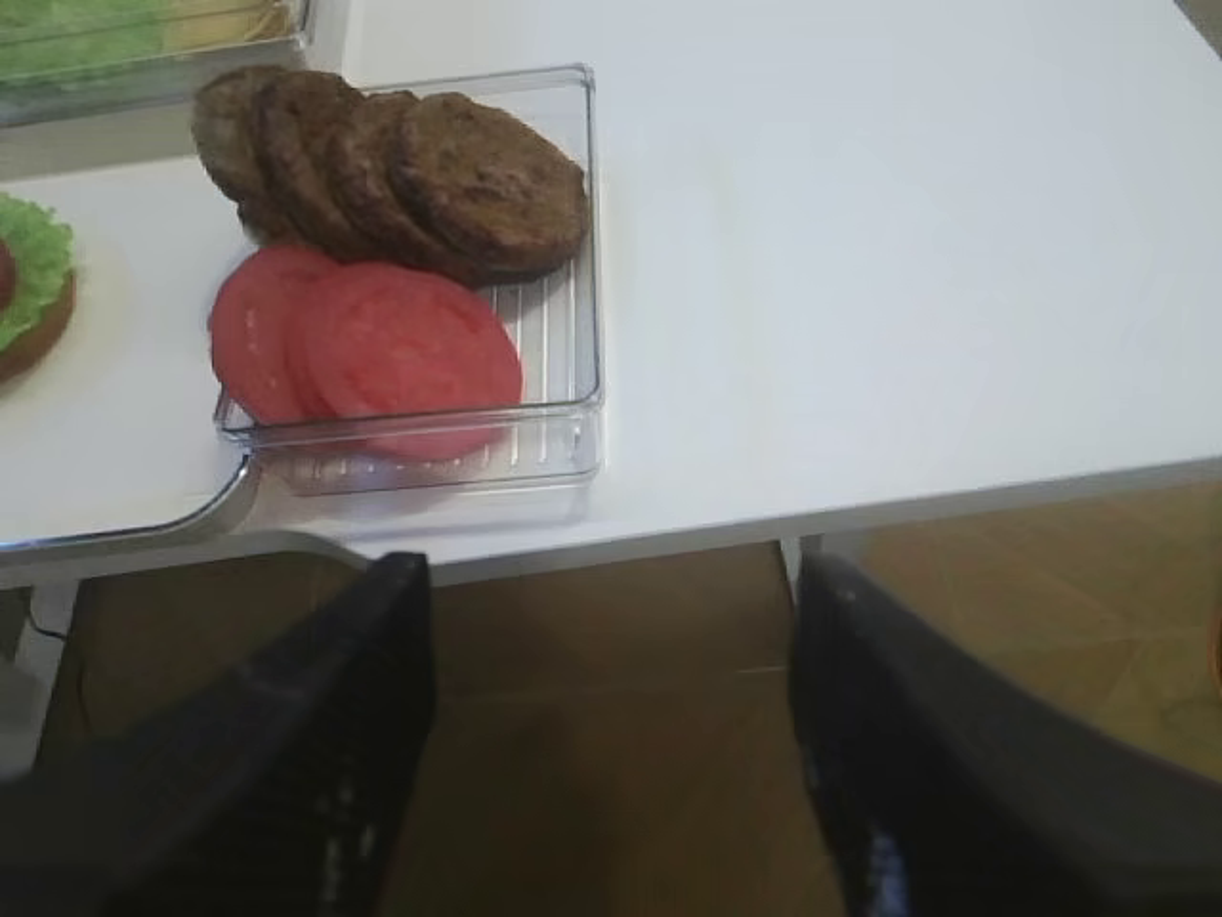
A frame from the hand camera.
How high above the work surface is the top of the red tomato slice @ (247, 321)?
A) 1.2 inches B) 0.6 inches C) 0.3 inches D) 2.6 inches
D)
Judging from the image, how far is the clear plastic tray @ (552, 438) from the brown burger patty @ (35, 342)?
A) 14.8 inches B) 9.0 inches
B)
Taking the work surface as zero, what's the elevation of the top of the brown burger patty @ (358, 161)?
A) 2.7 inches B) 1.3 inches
A)
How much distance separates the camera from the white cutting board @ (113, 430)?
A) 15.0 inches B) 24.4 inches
A)
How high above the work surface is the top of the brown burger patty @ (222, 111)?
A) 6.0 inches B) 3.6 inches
B)
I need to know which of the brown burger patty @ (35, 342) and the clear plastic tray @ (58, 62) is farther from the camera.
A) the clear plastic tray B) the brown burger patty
A)
